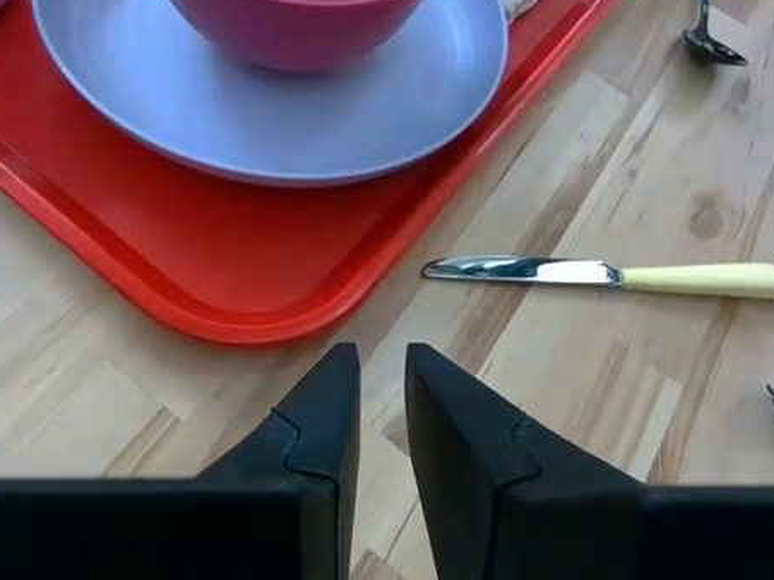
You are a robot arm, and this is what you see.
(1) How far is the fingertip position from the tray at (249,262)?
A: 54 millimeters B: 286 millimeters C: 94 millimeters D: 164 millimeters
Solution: D: 164 millimeters
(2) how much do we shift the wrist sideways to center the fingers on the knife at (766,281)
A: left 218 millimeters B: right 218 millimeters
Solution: B: right 218 millimeters
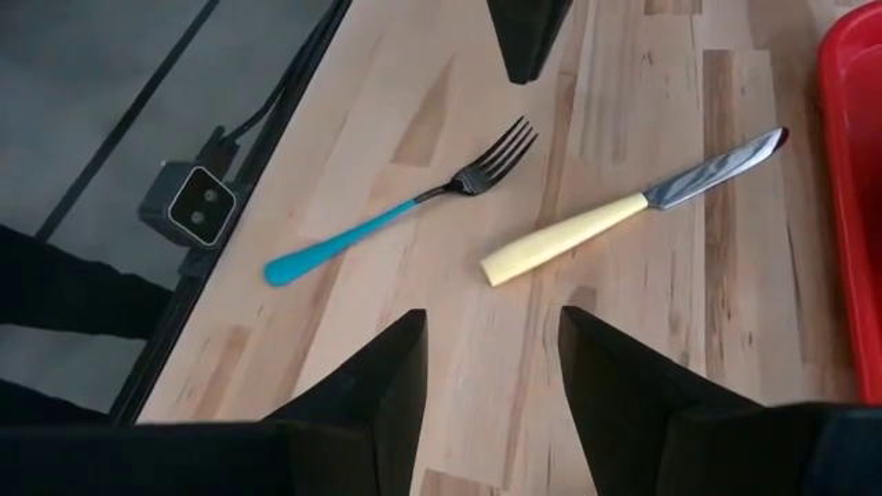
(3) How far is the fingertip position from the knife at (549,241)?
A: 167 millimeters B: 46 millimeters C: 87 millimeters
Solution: A: 167 millimeters
